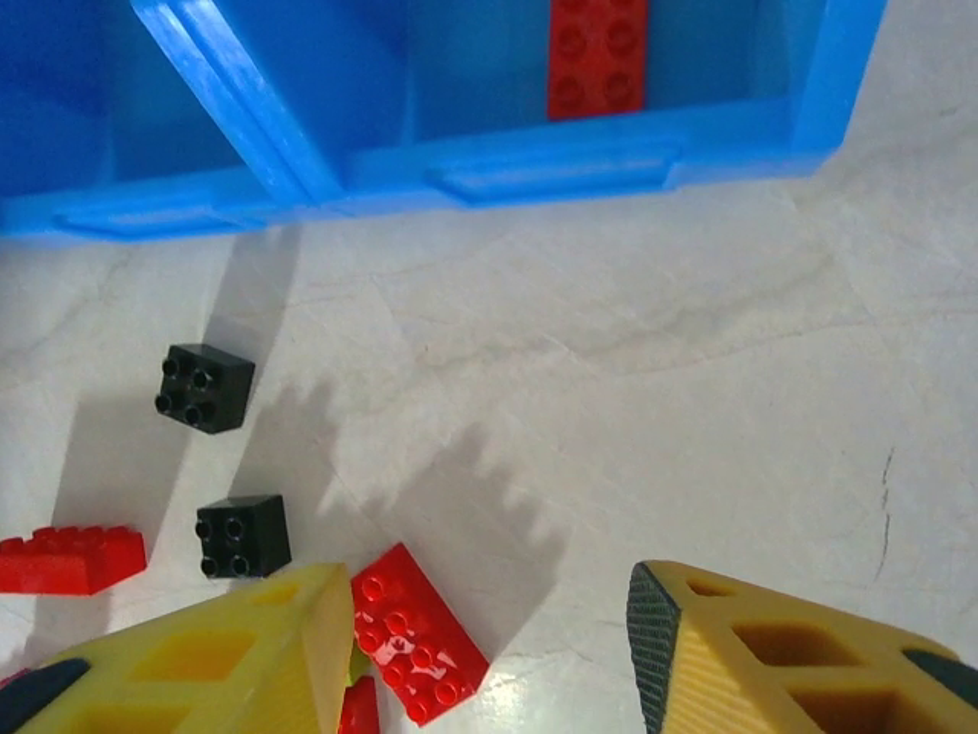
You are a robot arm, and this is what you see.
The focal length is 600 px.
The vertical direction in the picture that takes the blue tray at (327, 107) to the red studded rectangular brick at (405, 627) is down.
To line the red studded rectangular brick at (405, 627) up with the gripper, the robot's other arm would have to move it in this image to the right.
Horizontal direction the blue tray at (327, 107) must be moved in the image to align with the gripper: right.
